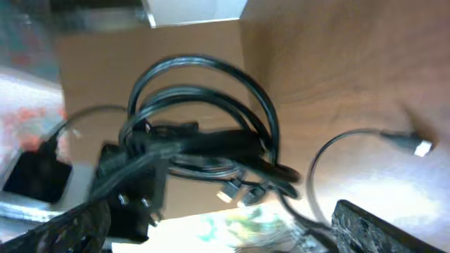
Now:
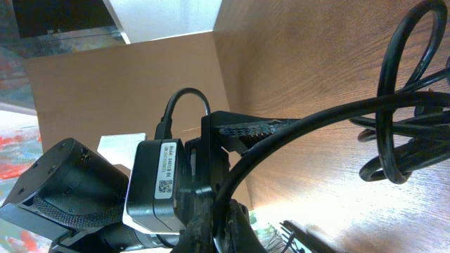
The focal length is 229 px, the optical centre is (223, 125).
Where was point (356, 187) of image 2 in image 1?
[383, 191]
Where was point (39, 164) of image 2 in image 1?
moved
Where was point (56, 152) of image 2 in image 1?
moved
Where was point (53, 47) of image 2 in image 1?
[80, 24]
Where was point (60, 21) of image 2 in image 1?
out of view
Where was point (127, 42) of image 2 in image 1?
[153, 24]
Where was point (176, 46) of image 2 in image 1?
[201, 31]
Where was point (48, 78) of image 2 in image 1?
[74, 54]
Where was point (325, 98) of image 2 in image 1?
[360, 97]
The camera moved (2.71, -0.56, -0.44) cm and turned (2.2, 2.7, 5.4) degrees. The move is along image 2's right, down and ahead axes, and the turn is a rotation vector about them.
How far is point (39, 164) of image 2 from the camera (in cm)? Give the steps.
Same point in image 1: it moved, so can't triangulate
Depth ≈ 18.7 cm
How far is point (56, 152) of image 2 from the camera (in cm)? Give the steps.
Same point in image 1: it moved, so can't triangulate
Depth ≈ 18.4 cm
